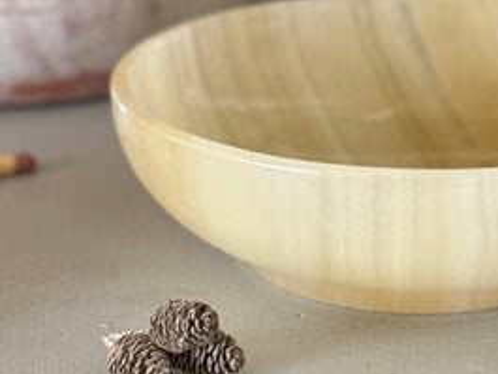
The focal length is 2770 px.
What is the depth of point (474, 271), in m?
0.603
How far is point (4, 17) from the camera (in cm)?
74.9
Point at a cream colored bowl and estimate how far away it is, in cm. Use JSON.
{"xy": [421, 140], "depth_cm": 70.0}
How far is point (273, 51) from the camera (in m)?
0.707
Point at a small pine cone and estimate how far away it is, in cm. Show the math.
Pixel: (211, 358)
Endpoints: (175, 365), (243, 352)
Size in the image = √((243 − 175)² + (365 − 352)²) = 69 px
True size ≈ 1.5 cm
Depth = focal length × true size ÷ size in the image = 2770 × 1.5 ÷ 69 = 60.2 cm
